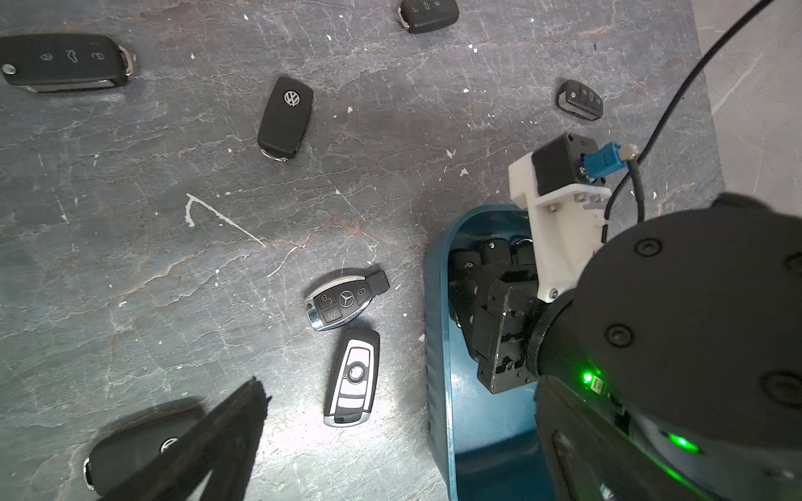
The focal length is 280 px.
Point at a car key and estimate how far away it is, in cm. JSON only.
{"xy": [341, 298], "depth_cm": 23.7}
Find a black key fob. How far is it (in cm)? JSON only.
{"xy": [285, 119], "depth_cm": 23.8}
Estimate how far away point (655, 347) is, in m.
0.074
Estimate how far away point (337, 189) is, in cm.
26.1
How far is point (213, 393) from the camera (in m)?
0.216
